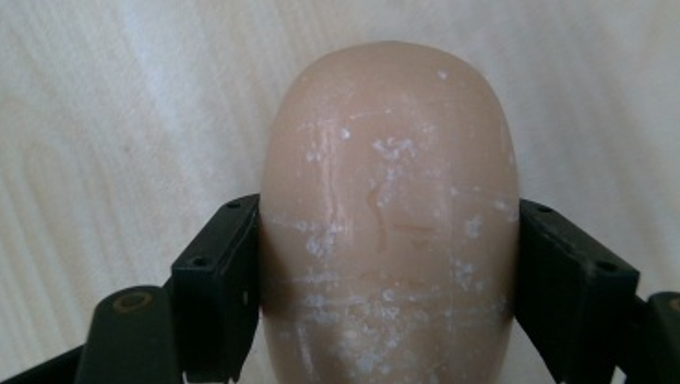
| spatial distance the soap at (x=390, y=220) to the spot at pixel (x=71, y=139) | 3.7 in |
| the spot at pixel (x=477, y=261) distance from the spot at pixel (x=385, y=263) | 0.6 in |
| real distance the spot at pixel (x=549, y=124) to the spot at pixel (x=211, y=174) | 3.7 in |
| depth order the spot at pixel (x=385, y=263) vs the spot at pixel (x=71, y=139) - farther | The spot at pixel (x=71, y=139) |
| depth to the soap at (x=390, y=220) | 2.6 in |
| the spot at pixel (x=350, y=276) depth value | 2.7 in |
| the spot at pixel (x=486, y=47) range from camera | 4.3 in |
| the spot at pixel (x=477, y=261) observed depth | 2.7 in |
